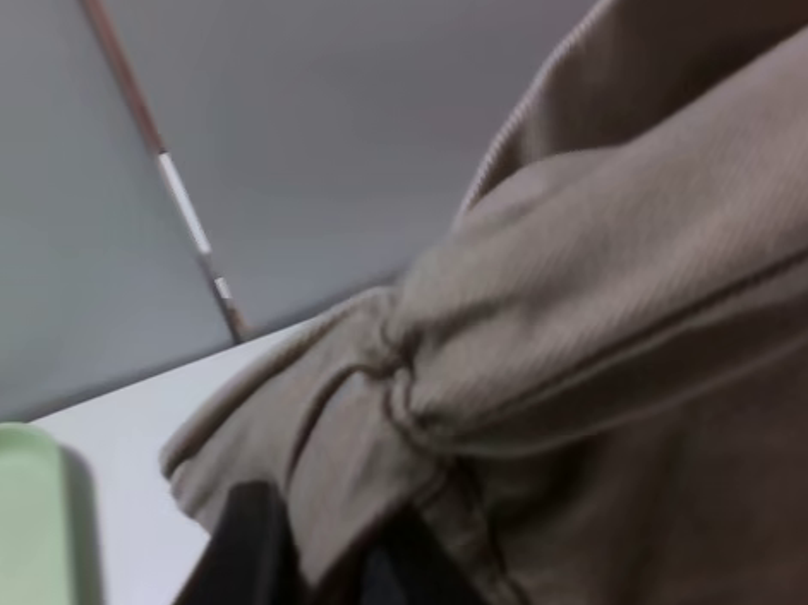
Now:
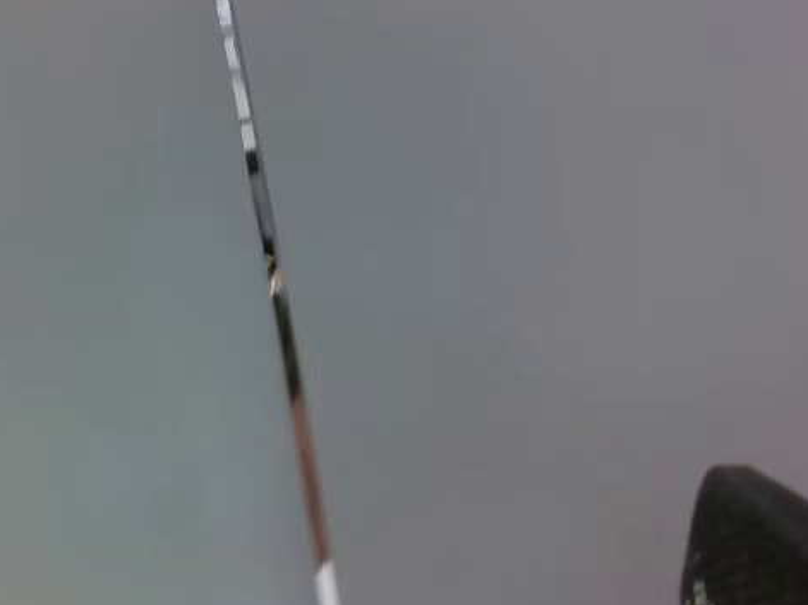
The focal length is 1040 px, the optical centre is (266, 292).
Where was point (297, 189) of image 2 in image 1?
out of view
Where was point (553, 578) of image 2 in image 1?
[423, 80]
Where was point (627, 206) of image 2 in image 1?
out of view
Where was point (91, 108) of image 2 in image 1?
out of view
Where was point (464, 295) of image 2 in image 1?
out of view
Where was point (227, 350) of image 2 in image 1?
out of view
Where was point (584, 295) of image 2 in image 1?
out of view
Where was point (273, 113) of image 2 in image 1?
out of view
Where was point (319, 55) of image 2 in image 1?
out of view
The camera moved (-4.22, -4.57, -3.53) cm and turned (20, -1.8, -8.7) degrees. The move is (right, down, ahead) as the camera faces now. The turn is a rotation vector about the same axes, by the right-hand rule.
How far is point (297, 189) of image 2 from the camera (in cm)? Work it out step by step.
Match in image 1: out of view, so can't triangulate
Depth ≈ 37.7 cm
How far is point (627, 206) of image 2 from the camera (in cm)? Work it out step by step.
Match in image 1: out of view, so can't triangulate
Depth ≈ 37.7 cm
